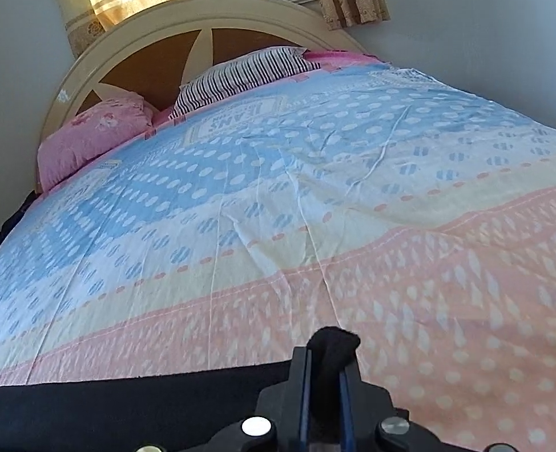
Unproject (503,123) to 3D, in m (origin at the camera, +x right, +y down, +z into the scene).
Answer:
(0.383, -0.192, 0.502)

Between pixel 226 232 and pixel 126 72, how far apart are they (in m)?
1.539

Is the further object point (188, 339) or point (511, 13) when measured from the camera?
point (511, 13)

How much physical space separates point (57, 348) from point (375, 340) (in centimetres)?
41.4

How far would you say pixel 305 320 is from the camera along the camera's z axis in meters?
0.288

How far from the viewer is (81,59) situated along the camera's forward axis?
4.849ft

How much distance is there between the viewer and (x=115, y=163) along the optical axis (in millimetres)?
1107

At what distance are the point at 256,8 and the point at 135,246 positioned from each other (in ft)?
4.732

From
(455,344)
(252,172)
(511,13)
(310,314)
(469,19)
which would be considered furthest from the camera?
(469,19)

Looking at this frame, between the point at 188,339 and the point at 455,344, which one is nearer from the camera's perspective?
the point at 455,344

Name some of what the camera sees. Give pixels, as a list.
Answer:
- pants (87, 410)

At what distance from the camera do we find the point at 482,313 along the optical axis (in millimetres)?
217

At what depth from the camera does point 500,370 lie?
0.575ft

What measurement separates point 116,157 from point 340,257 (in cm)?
109.5

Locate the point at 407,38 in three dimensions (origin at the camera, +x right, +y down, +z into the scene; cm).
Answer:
(64.8, -102.0, 158.0)

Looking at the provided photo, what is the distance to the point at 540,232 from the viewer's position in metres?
0.253

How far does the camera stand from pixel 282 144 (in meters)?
0.660

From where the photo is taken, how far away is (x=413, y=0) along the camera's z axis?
1.469 m
